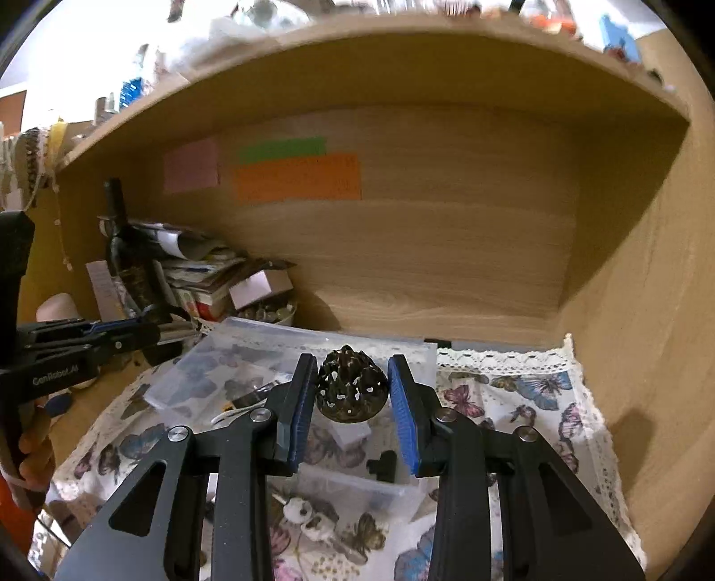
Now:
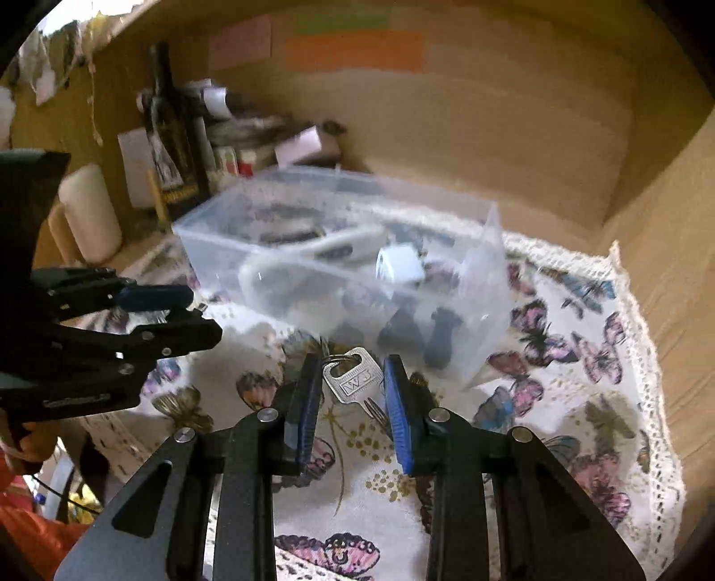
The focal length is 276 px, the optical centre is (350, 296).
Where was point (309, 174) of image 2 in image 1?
[261, 326]
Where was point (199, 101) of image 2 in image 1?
[154, 240]
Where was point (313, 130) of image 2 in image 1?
[262, 274]
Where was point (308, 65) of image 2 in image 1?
[254, 195]
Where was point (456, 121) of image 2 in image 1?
[399, 246]
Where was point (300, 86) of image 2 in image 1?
[248, 218]
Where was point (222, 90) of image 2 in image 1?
[174, 233]
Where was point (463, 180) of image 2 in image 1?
[411, 301]
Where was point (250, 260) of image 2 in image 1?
hidden
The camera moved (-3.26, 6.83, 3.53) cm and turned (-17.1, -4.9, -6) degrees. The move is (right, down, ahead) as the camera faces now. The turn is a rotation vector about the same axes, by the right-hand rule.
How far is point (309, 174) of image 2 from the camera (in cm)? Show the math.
Same point in image 1: (261, 326)
Lens distortion: too large to triangulate
Depth ≈ 29.3 cm
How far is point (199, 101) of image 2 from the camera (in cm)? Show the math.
Same point in image 1: (154, 240)
Lens distortion: too large to triangulate
Depth ≈ 26.8 cm
